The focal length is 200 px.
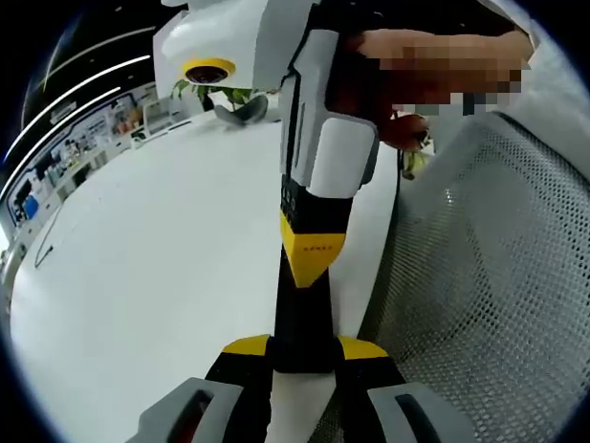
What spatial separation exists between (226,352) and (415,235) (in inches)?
7.27

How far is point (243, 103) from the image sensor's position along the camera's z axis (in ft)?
1.908

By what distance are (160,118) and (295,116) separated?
290.2cm

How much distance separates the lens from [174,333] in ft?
0.392

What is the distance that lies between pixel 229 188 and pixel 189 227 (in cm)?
8.3

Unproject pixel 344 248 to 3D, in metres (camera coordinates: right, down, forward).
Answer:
(0.045, 0.024, 0.179)

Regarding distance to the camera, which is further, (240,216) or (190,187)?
(190,187)

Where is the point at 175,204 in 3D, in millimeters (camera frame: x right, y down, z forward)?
(-172, -27, 255)

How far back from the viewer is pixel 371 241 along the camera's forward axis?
183 millimetres

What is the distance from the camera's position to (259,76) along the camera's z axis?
0.088 m

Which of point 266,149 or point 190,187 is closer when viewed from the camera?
point 190,187

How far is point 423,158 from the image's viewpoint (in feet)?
2.837

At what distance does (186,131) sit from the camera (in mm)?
645

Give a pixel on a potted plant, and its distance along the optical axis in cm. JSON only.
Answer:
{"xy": [230, 93], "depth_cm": 53.7}

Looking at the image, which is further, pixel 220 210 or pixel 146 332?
pixel 220 210

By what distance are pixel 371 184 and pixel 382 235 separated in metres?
0.104

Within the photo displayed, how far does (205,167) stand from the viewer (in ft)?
1.112

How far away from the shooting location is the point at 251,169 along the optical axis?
1.023 feet

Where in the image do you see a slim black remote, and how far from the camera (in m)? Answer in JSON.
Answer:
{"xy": [301, 320], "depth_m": 0.116}
